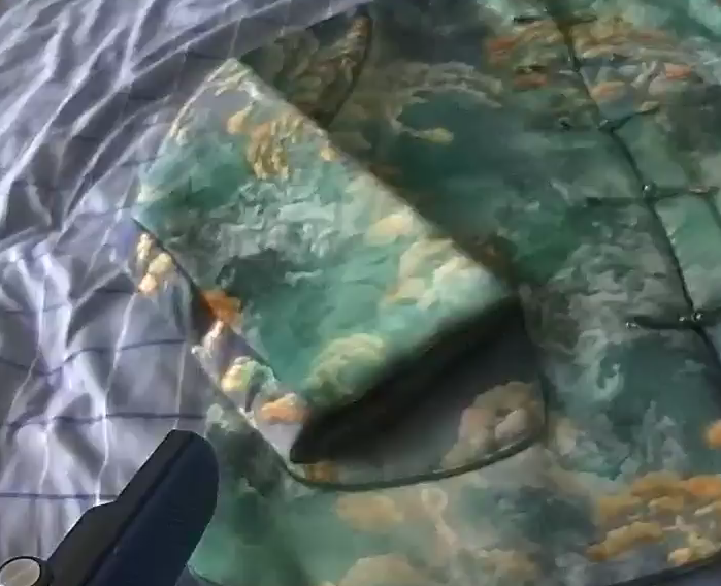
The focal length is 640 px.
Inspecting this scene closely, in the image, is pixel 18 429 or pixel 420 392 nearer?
pixel 420 392

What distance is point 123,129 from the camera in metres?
0.57

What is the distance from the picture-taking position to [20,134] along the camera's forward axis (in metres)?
0.62

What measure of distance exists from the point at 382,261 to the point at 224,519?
0.16 meters

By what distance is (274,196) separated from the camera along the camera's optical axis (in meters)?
0.41

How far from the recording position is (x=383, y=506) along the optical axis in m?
0.29

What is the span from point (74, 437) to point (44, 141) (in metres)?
0.34

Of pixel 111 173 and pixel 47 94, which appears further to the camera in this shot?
pixel 47 94

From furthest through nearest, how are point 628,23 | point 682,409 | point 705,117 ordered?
point 628,23 → point 705,117 → point 682,409

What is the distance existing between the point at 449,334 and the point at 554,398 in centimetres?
6.1

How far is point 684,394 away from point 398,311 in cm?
15.0

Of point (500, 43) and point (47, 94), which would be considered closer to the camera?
point (500, 43)

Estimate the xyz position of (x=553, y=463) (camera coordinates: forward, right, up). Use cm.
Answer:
(28.4, 8.9, -8.2)

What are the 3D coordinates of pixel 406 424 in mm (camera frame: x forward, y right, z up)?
(305, 21, -64)

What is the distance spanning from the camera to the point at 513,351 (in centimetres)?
32.0

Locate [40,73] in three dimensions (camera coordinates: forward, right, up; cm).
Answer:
(72.2, -42.9, 27.1)

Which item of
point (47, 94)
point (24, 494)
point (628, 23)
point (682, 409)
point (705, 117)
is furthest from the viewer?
point (47, 94)

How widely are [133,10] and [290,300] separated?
0.68 meters

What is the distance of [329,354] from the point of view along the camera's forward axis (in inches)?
12.26

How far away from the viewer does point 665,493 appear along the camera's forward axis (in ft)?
0.87

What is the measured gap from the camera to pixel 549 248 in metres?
0.36

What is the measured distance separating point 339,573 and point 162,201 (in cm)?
25.6

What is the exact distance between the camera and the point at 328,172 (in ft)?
1.34
